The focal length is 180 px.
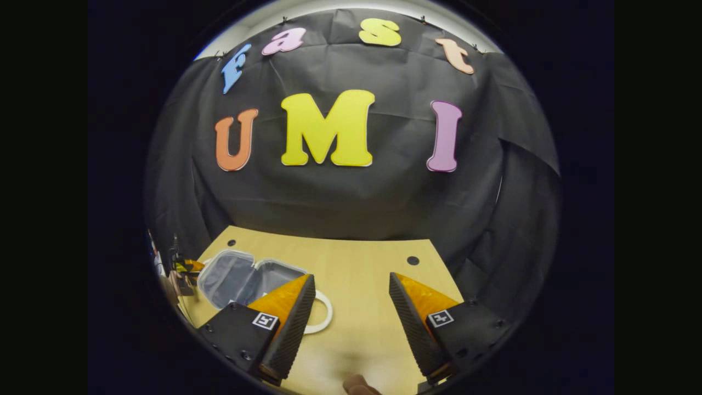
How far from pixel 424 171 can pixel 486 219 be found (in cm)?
50.9

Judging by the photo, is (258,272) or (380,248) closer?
(258,272)

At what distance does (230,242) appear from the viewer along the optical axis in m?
0.708

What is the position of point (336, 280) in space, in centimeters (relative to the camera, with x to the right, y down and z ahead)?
(-4.4, 26.0, 58.3)

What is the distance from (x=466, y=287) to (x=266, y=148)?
1.474 metres

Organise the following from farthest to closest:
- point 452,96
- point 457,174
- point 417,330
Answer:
1. point 457,174
2. point 452,96
3. point 417,330

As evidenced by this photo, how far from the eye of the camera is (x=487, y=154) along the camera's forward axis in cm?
60.4

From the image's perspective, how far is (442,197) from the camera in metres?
0.695

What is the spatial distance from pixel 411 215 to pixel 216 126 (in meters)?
1.015

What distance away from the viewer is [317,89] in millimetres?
495

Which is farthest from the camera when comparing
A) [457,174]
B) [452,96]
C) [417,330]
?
[457,174]

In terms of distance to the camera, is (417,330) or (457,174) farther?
(457,174)

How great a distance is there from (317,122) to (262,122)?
0.766 ft

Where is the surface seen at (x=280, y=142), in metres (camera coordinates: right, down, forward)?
(-0.267, -0.317, 0.612)

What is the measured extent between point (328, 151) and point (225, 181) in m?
0.523

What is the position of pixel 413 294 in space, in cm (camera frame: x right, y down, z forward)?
(4.7, 6.6, 11.3)

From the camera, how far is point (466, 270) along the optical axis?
94.6cm

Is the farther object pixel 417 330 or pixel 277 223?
pixel 277 223

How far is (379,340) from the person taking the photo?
1.175 feet

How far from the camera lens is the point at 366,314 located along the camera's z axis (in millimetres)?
451

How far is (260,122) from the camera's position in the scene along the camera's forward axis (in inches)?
22.26

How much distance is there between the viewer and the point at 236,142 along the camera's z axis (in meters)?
0.609

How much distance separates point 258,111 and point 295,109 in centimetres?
17.5
